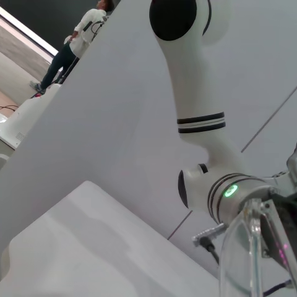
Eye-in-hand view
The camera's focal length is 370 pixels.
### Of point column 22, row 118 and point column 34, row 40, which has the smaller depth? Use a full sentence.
Looking at point column 22, row 118 and point column 34, row 40, what sits nearer the lens is point column 22, row 118.

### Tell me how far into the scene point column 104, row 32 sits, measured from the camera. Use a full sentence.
The distance between the lens and point column 104, row 32 is 78.0 centimeters.

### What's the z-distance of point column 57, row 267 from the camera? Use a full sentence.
Looking through the camera, point column 57, row 267 is about 44.9 centimeters away.

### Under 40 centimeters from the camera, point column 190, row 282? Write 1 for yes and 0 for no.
0

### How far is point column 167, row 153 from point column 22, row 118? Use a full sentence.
As the crow flies, point column 167, row 153 to point column 22, row 118 is 136.9 centimeters.

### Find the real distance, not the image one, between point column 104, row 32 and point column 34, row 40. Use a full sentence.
Point column 104, row 32 and point column 34, row 40 are 432.9 centimeters apart.

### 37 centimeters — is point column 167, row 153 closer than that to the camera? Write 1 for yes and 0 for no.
0

